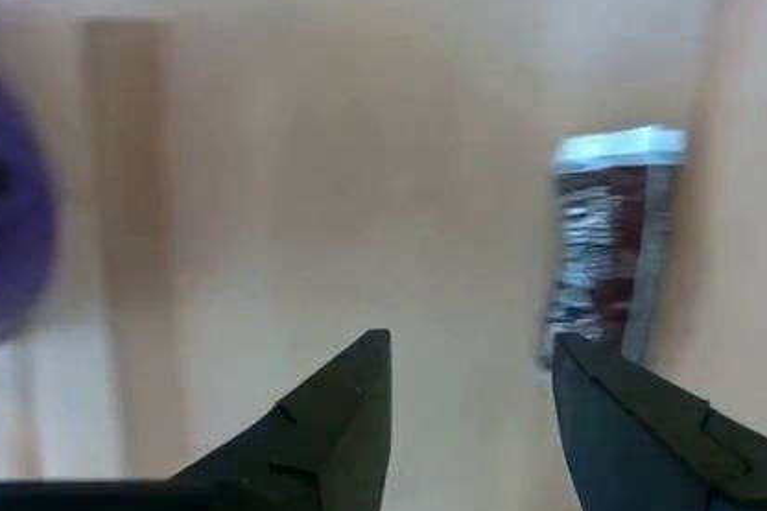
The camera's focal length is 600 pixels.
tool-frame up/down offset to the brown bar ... 0.5 centimetres up.
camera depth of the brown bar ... 15.3 centimetres.
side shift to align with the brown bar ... 3.7 centimetres to the right.
